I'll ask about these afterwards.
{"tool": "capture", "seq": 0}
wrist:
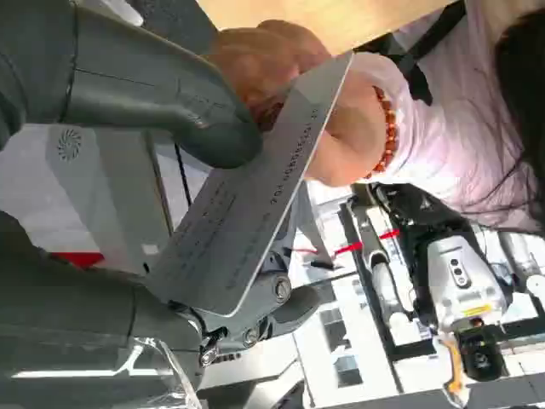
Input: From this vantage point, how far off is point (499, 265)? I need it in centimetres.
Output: 169cm
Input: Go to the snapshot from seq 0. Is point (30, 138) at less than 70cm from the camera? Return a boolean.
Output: False
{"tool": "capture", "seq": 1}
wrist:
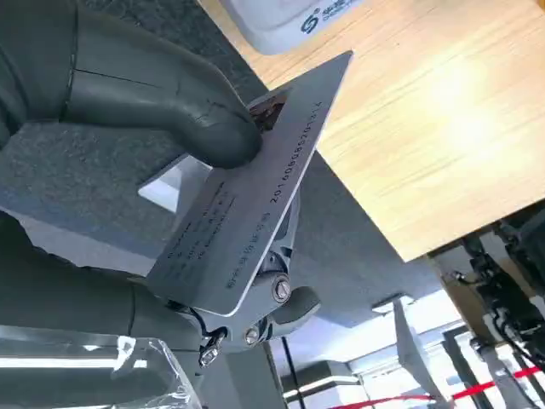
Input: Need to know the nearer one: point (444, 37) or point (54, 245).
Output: Point (444, 37)
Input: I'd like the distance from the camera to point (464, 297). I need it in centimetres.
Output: 214cm
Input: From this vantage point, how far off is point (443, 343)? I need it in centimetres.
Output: 512cm
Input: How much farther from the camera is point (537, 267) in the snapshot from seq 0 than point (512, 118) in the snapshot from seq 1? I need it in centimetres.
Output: 125cm
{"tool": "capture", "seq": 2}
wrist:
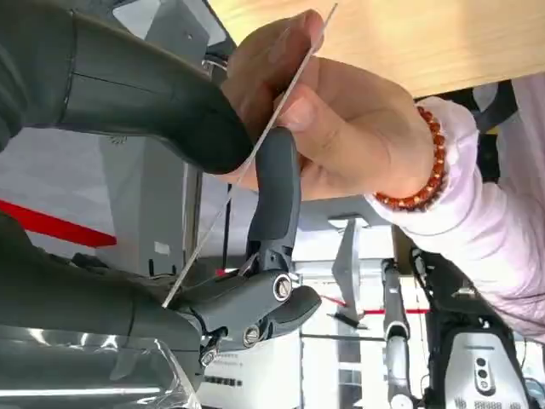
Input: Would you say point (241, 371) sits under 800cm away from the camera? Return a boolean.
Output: True
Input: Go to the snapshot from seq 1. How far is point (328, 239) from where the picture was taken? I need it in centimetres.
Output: 214cm
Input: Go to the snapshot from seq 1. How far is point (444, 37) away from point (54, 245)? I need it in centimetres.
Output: 160cm
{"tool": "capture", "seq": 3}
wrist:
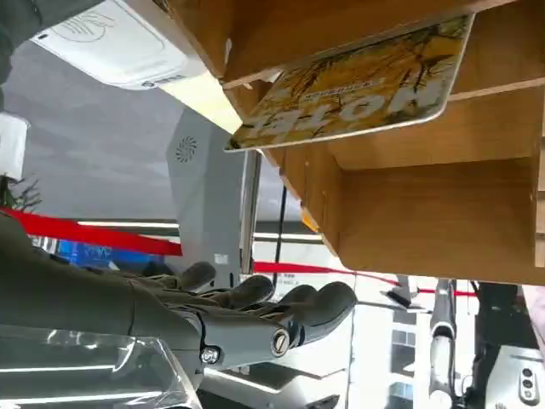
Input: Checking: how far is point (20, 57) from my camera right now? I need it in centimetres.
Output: 162cm
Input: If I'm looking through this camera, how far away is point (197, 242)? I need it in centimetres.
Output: 110cm
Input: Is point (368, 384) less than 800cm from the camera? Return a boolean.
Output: True
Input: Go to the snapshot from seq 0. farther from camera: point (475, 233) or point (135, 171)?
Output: Point (475, 233)
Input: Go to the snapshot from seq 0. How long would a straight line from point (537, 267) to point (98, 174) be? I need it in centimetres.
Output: 173cm
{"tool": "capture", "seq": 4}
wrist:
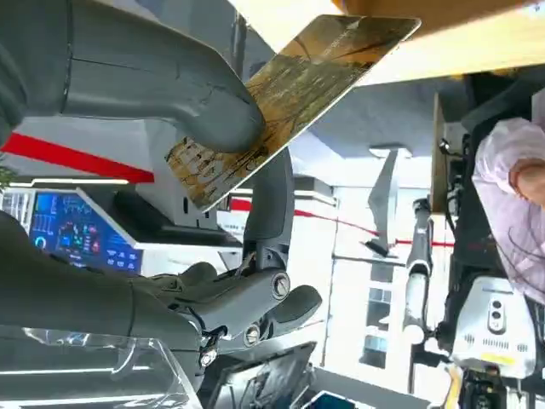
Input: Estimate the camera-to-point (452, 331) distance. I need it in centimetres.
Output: 157cm
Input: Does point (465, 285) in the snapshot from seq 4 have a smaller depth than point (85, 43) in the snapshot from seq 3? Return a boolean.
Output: False
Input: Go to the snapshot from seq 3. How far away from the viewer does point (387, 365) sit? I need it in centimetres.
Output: 547cm
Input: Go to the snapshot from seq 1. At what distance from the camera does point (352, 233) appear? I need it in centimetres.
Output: 216cm
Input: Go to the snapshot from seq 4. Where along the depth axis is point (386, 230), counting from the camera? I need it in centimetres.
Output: 333cm
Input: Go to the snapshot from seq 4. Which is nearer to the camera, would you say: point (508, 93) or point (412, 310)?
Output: Point (508, 93)
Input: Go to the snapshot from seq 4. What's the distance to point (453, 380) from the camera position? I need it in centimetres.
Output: 156cm
